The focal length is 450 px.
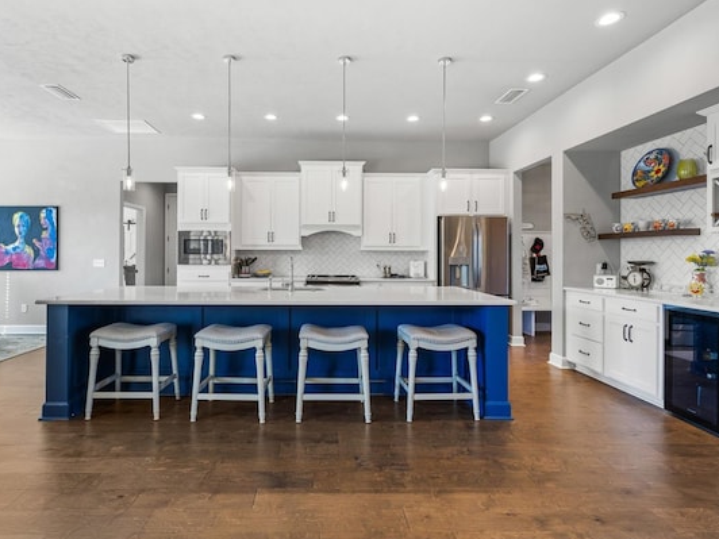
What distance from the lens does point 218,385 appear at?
3643 mm

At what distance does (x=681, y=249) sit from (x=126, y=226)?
767 centimetres

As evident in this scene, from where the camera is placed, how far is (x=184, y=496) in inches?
85.0

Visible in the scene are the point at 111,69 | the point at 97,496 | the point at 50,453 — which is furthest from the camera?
the point at 111,69

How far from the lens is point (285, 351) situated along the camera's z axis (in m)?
3.66

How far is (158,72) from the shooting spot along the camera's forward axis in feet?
13.1

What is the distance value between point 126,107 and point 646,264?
223 inches

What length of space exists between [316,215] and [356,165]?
0.86 metres

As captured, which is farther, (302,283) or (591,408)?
(302,283)

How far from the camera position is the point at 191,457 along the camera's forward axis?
2.58 meters

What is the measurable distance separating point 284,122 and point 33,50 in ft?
8.85

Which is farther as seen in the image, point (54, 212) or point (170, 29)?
point (54, 212)

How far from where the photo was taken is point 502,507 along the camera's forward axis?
7.06 feet

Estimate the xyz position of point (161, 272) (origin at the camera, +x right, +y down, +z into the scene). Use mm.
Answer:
(-3610, 47, 7998)

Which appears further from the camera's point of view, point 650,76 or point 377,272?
point 377,272

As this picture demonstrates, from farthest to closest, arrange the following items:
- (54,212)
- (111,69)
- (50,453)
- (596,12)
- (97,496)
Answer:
(54,212) > (111,69) > (596,12) > (50,453) > (97,496)

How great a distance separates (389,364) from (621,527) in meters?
1.97

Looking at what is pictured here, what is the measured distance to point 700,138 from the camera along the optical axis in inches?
154

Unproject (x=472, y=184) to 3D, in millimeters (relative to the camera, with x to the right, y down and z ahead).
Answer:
(1513, -1153, 6121)

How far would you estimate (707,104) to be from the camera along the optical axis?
3333 mm

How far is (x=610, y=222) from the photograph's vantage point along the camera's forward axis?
483 centimetres

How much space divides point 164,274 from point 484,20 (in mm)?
6855

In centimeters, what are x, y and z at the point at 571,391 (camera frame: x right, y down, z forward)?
(183, 106, 401)
